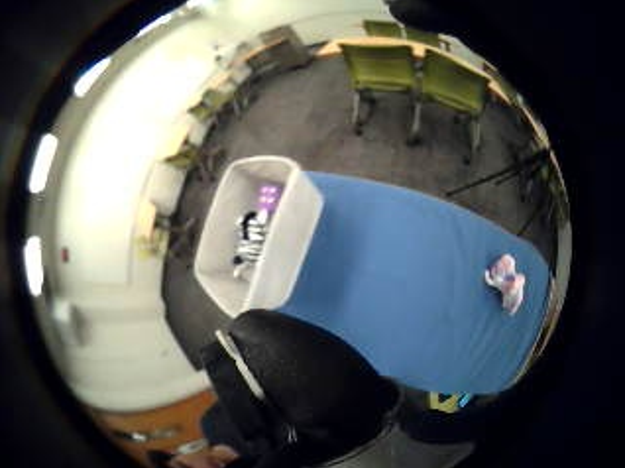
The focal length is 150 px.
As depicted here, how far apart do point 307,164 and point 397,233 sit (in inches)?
43.54

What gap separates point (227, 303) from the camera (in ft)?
0.921

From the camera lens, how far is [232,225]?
1.320ft

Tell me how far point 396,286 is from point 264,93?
274.7 centimetres

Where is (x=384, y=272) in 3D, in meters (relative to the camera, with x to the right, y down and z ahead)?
(0.167, 0.088, 0.340)

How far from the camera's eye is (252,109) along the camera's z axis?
1648mm

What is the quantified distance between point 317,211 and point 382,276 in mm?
218

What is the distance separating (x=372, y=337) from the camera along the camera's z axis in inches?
12.70

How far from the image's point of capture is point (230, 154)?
5.180 feet

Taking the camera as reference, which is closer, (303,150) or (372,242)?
(372,242)

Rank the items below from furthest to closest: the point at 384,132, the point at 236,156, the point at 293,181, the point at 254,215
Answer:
1. the point at 236,156
2. the point at 384,132
3. the point at 254,215
4. the point at 293,181

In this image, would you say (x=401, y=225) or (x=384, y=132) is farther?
(x=384, y=132)

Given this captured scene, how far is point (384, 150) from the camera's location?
3.503 ft

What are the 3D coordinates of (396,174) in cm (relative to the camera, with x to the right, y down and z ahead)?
(62.6, -41.9, 102.1)

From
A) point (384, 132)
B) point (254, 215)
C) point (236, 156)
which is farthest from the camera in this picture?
point (236, 156)

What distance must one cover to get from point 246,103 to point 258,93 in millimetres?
327

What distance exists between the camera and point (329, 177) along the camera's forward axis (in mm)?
410

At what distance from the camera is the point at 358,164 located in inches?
43.95

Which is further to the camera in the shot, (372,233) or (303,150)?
(303,150)

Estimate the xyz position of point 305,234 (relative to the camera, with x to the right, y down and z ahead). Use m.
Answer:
(-0.016, 0.002, 0.369)

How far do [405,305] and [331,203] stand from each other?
30.9 centimetres

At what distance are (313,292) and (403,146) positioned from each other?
1.273 metres

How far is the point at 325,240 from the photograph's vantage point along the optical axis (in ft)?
1.285
